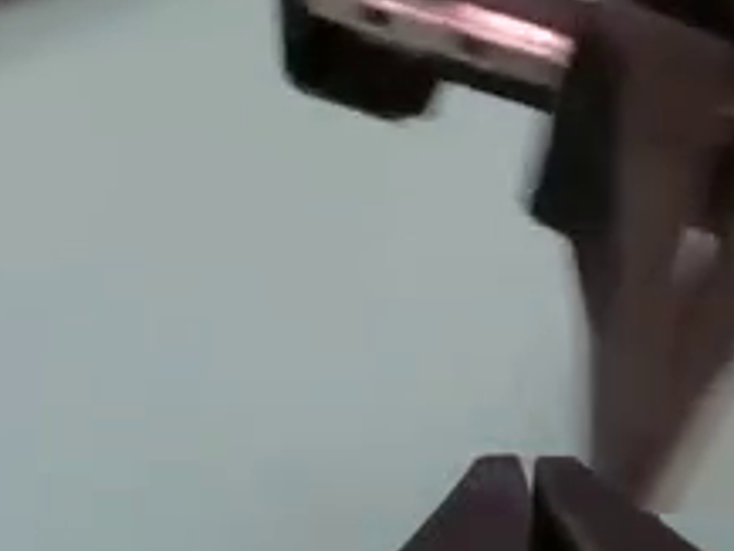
[INFO] point <35, 410> depth: 32 centimeters
[INFO] Euclidean distance point <732, 522> to point <35, 410>: 22 centimeters
[INFO] point <52, 11> distance from point <657, 356>: 37 centimeters
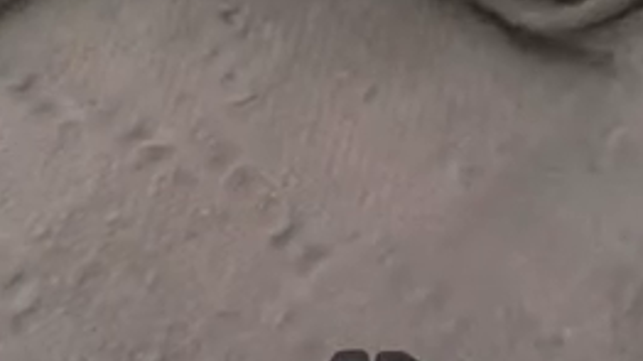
[INFO] point <141, 52> depth: 14 centimeters
[INFO] Euclidean distance point <442, 104> to point <479, 67>: 1 centimeter
[INFO] point <359, 325> distance from point <160, 217>: 4 centimeters
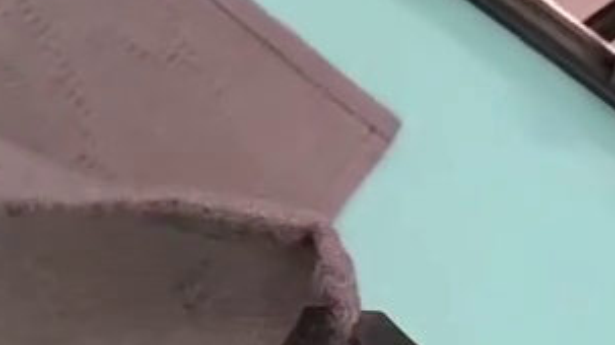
[INFO] point <104, 86> depth: 32 centimeters
[INFO] Euclidean distance point <159, 82> to point <597, 256>: 26 centimeters
[INFO] point <419, 112> distance from point <502, 110>: 5 centimeters
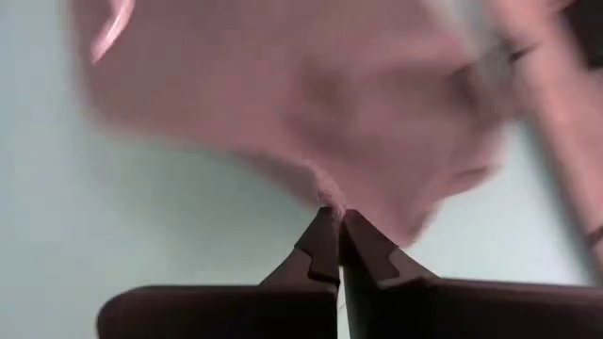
[INFO] point <468, 245> depth: 38 centimeters
[INFO] Euclidean distance point <53, 293> to point <468, 245>: 42 centimeters
[INFO] point <8, 257> distance from point <272, 262>: 20 centimeters
